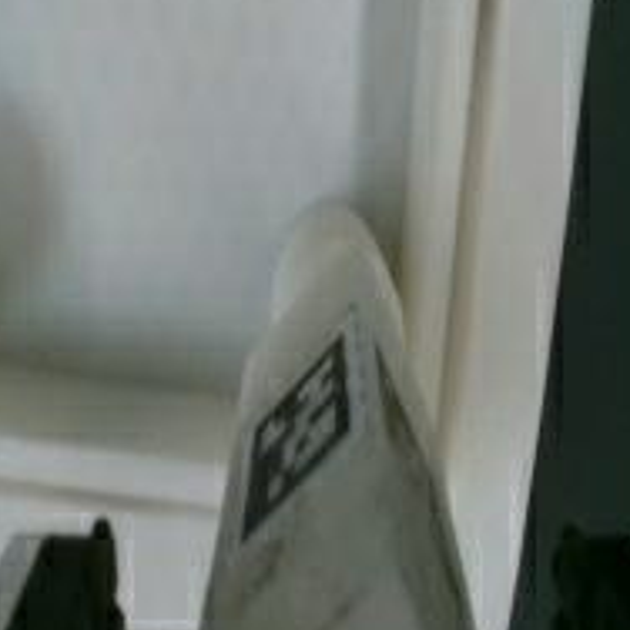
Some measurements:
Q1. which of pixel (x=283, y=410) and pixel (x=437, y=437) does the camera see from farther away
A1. pixel (x=437, y=437)

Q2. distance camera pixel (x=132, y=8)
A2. approximately 138 mm

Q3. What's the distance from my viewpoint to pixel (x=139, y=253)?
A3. approximately 148 mm

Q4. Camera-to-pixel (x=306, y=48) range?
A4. approximately 142 mm

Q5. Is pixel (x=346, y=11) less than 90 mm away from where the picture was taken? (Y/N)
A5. N

